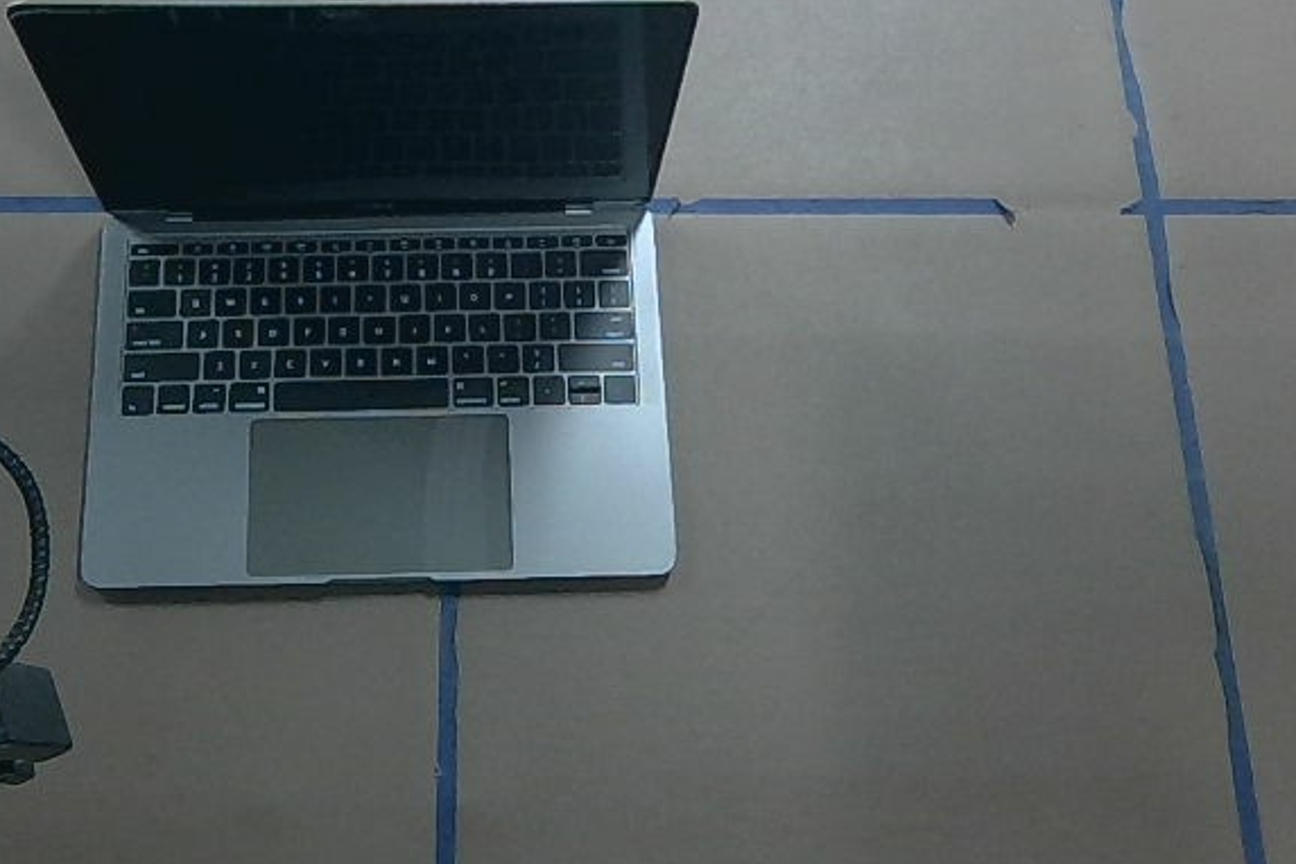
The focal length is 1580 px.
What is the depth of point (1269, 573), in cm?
82.6
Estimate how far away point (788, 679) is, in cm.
80.3
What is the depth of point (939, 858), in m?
0.771
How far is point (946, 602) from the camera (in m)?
0.821
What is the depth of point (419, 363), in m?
0.854
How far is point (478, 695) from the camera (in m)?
0.797
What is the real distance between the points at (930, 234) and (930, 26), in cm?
13.8
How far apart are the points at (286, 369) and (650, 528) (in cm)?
21.2
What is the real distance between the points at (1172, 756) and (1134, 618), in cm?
7.1
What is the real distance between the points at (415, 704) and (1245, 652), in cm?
42.8
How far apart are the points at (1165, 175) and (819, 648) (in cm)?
34.8
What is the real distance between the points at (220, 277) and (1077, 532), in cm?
47.7
